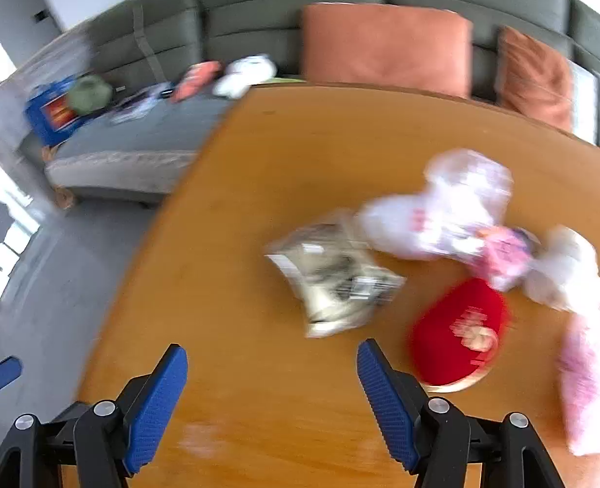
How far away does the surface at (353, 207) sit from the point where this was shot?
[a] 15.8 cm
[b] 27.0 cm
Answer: b
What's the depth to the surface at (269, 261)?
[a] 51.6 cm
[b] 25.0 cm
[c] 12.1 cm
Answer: b
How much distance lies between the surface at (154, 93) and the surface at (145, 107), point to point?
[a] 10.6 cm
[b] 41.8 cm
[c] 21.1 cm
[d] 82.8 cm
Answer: a
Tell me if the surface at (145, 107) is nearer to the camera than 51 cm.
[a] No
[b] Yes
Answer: a
